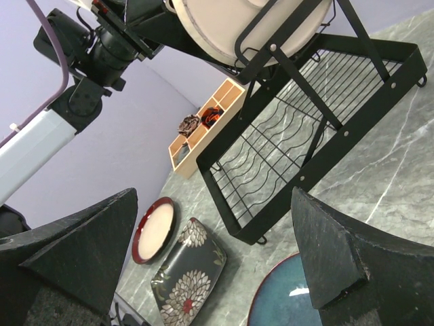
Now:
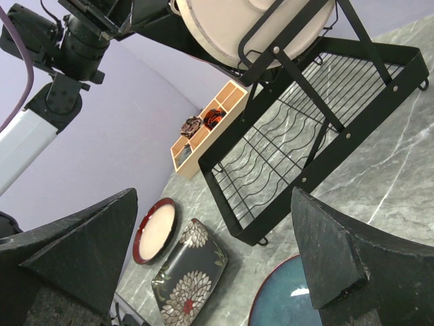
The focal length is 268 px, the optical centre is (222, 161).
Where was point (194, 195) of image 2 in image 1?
[192, 194]
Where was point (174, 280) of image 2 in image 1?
[173, 279]
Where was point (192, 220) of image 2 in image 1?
[191, 219]
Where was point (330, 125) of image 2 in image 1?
[328, 123]
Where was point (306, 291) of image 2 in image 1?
[306, 291]
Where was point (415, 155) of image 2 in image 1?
[413, 153]
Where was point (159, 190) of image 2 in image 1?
[158, 189]
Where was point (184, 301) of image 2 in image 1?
[183, 300]
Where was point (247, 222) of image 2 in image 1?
[246, 221]
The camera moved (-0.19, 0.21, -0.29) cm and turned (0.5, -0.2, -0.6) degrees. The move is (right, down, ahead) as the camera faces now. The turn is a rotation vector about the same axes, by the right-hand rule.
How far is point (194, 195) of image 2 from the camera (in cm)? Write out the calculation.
Match in image 1: (192, 194)
Lens distortion: small
With the camera's turn undone = (192, 194) rotated by (-0.5, 0.2, 0.6) degrees = (193, 196)
Shift in x = 193 - 194 = -1 px, too small to triangulate
Depth by eye ≈ 75.3 cm
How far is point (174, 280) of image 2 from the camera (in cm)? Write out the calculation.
Match in image 1: (173, 279)
Lens distortion: small
With the camera's turn undone = (173, 279) rotated by (-0.5, 0.2, 0.6) degrees = (173, 281)
Shift in x = 173 - 174 = -1 px, too small to triangulate
Depth by eye ≈ 59.7 cm
